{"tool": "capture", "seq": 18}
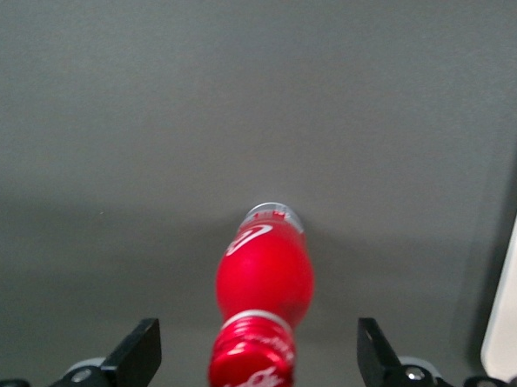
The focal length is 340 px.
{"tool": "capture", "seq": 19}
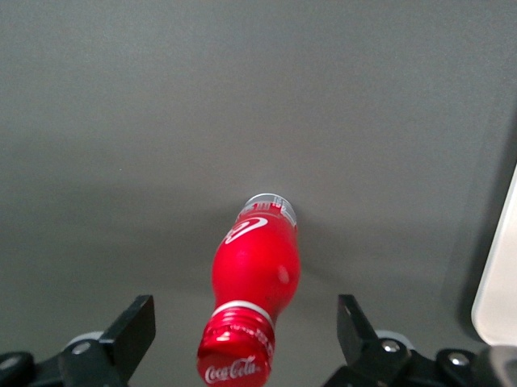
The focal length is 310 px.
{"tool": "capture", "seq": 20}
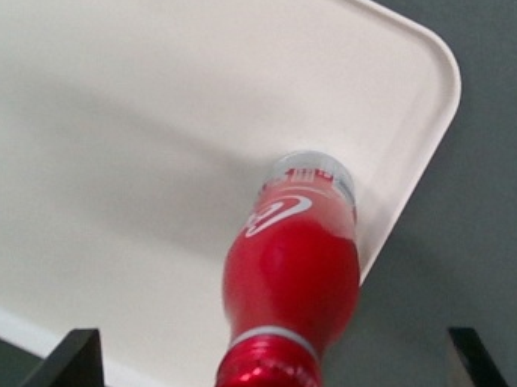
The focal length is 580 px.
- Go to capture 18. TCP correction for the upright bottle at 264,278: right by 0.004 m / up by 0.022 m
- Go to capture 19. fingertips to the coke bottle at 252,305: 0.024 m
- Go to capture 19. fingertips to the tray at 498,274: 0.262 m
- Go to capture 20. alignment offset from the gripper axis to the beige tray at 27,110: left by 0.142 m / up by 0.048 m
